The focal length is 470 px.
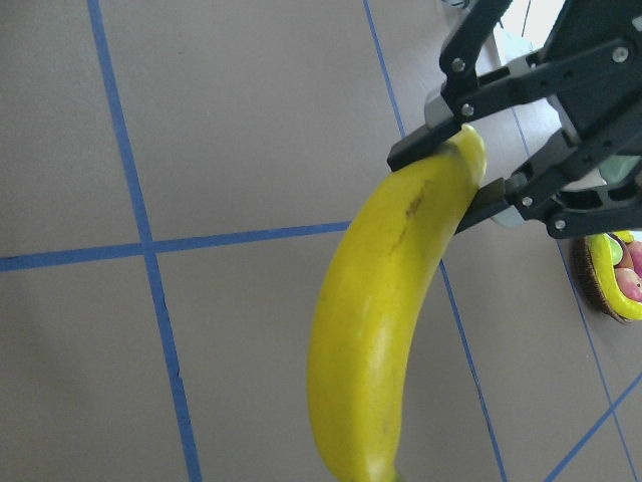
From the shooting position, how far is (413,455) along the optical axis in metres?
0.505

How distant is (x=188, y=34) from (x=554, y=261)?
0.745 m

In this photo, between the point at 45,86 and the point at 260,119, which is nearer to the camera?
the point at 45,86

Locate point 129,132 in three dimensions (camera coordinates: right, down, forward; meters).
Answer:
(-0.162, -0.094, 0.395)

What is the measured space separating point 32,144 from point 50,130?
1.8cm

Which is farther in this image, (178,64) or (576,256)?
(576,256)

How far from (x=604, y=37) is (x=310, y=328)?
34.7 cm

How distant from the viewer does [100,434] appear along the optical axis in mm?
320

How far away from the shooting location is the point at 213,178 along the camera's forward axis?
1.434 ft

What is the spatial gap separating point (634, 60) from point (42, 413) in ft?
1.231

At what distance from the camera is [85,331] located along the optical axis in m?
0.332

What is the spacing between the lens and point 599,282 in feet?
2.938

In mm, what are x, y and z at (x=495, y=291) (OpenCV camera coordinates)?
(265, 74, 708)

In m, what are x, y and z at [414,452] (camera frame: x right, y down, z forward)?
(0.102, 0.228, 0.507)

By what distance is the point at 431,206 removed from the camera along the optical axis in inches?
8.40

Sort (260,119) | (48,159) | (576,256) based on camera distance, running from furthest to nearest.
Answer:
(576,256) → (260,119) → (48,159)

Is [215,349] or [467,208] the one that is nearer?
[467,208]

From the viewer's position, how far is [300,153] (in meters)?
0.521

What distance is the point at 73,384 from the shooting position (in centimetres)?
31.8

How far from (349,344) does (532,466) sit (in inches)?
23.79

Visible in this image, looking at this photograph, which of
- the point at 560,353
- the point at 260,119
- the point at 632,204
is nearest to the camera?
the point at 632,204

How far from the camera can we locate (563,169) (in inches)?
8.16

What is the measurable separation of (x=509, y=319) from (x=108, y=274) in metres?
0.582
